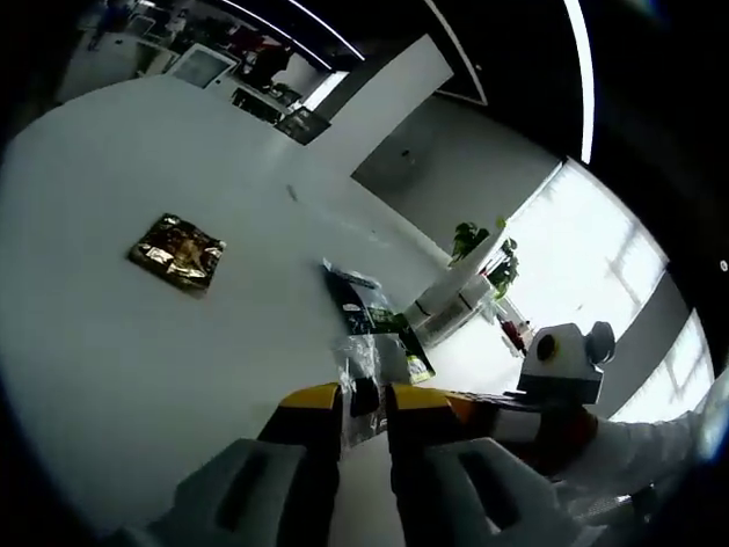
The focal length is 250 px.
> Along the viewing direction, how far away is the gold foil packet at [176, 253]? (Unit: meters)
0.13
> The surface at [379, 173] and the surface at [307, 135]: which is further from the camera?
surface at [379, 173]
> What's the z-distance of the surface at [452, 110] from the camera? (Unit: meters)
2.93
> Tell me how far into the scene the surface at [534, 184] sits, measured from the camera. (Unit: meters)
2.13
